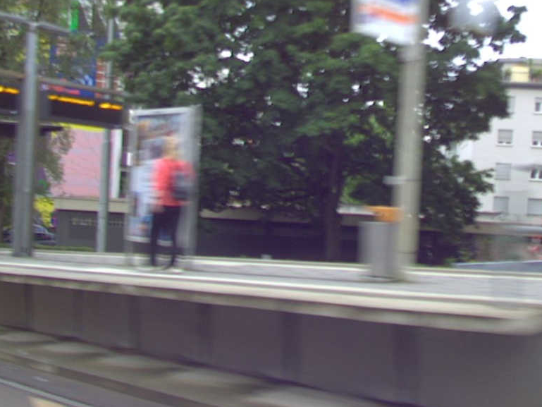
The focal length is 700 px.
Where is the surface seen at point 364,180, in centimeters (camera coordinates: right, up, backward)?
(411, 97, -3045)

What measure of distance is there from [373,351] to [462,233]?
23.9 meters

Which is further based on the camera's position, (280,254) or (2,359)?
(280,254)

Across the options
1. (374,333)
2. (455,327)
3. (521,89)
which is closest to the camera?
(374,333)

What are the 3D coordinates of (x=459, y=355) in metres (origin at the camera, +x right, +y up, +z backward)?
(1.28, -0.99, -4.64)

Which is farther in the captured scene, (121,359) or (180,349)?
(121,359)

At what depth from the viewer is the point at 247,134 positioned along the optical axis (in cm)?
2427

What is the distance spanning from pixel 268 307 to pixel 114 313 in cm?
198

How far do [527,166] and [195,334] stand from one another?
5370 cm

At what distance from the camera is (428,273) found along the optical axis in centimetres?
3338

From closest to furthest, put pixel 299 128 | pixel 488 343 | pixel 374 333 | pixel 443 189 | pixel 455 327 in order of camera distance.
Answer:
1. pixel 488 343
2. pixel 374 333
3. pixel 455 327
4. pixel 299 128
5. pixel 443 189

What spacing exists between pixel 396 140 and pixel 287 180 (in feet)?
27.4

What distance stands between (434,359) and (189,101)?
1915cm

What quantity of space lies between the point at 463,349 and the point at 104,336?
11.9 feet

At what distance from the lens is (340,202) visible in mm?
27847

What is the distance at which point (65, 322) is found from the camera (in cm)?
759

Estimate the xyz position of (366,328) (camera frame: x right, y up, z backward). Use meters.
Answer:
(0.92, -1.15, -6.62)

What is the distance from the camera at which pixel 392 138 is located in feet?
106

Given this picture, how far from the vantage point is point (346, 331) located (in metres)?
6.31

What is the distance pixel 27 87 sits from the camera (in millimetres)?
35342

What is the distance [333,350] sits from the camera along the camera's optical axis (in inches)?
198

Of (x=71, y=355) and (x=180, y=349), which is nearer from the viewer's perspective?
(x=180, y=349)

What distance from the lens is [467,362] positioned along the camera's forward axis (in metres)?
4.26
